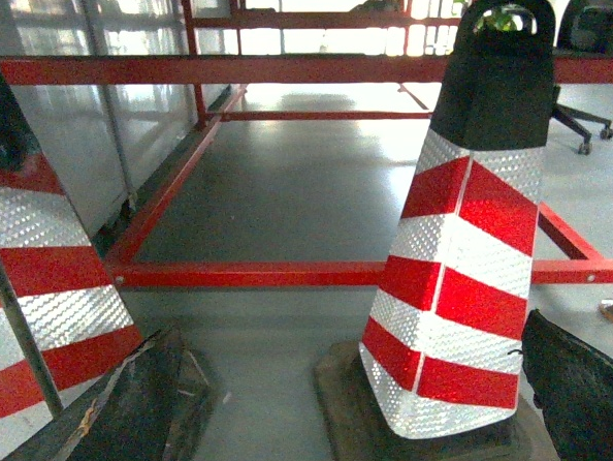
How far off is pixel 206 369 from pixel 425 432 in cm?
46.4

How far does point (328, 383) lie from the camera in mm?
771

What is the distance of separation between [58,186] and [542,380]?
1.681 ft

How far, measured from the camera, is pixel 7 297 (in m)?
0.421

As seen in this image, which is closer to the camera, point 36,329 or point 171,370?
point 171,370

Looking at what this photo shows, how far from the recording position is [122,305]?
55.9cm

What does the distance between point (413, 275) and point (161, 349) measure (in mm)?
485

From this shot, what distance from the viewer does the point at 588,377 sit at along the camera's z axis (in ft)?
0.256

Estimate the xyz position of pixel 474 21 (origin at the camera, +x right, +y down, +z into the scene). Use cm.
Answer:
(17.5, -21.9, 43.9)

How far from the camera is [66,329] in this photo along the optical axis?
0.481 meters

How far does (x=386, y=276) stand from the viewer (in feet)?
2.051

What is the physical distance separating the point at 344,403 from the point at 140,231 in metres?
0.683

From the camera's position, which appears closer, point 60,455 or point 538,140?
point 60,455

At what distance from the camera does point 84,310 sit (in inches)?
19.85

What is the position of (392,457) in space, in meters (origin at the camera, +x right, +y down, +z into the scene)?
(0.129, 0.340, 0.607)

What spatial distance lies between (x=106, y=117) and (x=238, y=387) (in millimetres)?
890

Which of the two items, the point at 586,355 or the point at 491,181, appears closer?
the point at 586,355

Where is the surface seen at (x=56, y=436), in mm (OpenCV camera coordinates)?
(-45, 37, 73)

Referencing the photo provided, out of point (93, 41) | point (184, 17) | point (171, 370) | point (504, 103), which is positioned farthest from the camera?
point (184, 17)

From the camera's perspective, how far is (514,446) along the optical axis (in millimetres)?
649

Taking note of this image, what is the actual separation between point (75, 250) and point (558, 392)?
520mm

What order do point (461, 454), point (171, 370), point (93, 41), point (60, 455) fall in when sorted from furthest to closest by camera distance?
point (93, 41) → point (461, 454) → point (171, 370) → point (60, 455)

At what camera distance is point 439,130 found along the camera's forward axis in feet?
1.617
